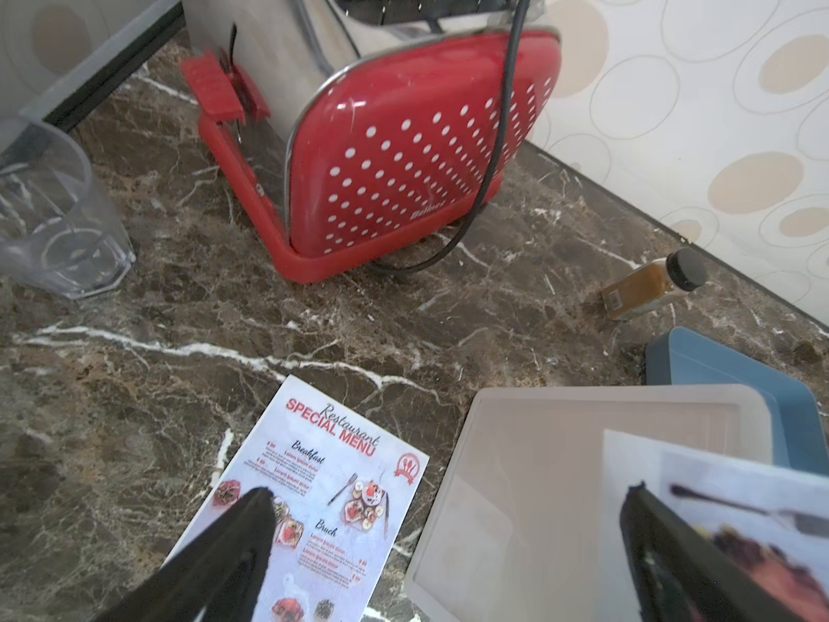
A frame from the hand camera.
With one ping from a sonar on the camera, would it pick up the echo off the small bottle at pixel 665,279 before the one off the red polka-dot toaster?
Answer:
No
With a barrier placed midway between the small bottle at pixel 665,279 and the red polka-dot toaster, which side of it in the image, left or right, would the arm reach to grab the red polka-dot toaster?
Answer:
Left
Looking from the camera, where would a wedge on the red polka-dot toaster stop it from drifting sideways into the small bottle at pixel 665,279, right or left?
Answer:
Right
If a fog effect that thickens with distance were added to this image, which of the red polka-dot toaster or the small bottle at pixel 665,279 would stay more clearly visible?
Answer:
The red polka-dot toaster
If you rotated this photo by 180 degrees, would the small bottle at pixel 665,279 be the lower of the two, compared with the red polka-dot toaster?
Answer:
No
